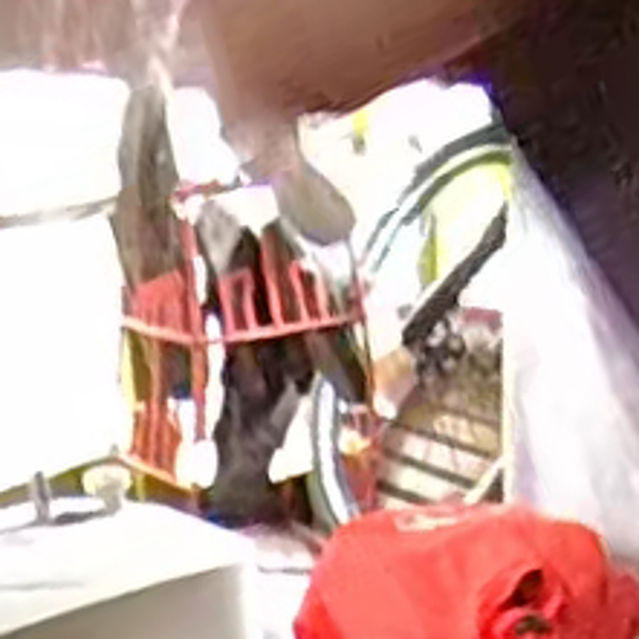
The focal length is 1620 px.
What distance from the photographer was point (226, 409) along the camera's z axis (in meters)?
2.302

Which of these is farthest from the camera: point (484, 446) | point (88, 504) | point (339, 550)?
point (484, 446)

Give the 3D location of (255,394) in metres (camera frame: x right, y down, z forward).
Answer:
(-0.089, 0.106, 2.271)

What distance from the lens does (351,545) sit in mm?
1537

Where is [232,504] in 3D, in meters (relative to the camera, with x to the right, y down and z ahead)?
(-0.126, 0.270, 2.350)

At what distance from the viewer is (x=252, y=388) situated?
2.261m

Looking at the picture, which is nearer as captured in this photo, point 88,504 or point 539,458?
point 88,504

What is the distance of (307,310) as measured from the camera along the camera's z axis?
2.154 m

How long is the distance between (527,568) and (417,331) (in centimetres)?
82.8

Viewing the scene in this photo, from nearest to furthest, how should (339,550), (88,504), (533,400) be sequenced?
(88,504)
(339,550)
(533,400)

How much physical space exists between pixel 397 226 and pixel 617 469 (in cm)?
78.3

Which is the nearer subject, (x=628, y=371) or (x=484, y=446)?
(x=628, y=371)

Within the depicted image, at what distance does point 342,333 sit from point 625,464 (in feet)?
1.911

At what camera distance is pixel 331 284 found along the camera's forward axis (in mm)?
2141

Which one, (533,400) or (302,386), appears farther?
(302,386)

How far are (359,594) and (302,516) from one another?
34.30 inches

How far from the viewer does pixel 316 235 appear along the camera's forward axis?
2.122m

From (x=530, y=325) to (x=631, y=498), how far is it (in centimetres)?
21.5

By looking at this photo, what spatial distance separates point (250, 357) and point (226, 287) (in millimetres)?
155

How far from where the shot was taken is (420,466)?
2215mm

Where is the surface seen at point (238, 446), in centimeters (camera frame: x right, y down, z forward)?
(-11.6, 18.2, 231.3)

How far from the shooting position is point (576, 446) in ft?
5.720

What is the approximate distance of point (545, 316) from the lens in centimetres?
173.6
